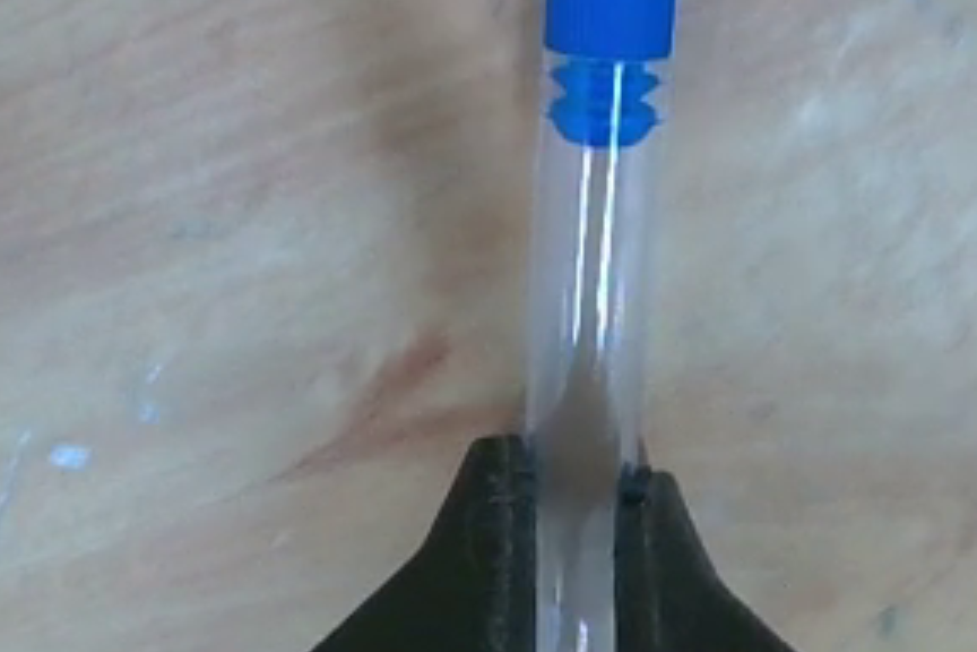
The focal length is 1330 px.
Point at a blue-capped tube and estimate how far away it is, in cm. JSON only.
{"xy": [608, 8], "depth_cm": 12.8}
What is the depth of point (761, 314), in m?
0.149
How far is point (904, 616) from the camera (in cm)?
16.2
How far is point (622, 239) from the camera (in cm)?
14.2
